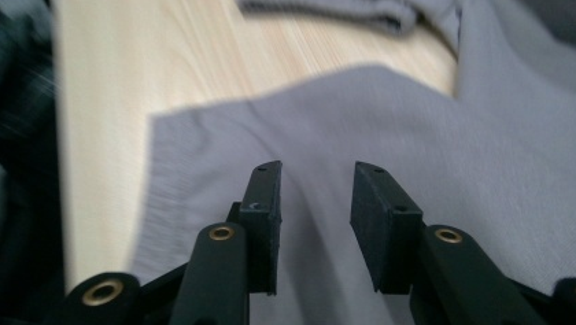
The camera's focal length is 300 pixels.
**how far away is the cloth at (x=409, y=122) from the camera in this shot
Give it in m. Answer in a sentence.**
The camera sees the cloth at (x=409, y=122) at a depth of 0.151 metres.

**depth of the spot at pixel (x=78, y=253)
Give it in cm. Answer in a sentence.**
From the lens, the spot at pixel (x=78, y=253) is about 12.8 centimetres away.

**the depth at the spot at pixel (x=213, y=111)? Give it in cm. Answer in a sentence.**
Looking through the camera, the spot at pixel (x=213, y=111) is about 15.6 centimetres away.

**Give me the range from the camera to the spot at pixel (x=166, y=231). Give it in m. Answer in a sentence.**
Relative to the camera, the spot at pixel (x=166, y=231) sits at a depth of 0.131 metres.

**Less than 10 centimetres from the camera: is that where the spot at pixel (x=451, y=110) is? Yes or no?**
no

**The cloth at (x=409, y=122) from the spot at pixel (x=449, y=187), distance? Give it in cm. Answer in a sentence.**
The straight-line distance between the cloth at (x=409, y=122) and the spot at pixel (x=449, y=187) is 3.9 centimetres.

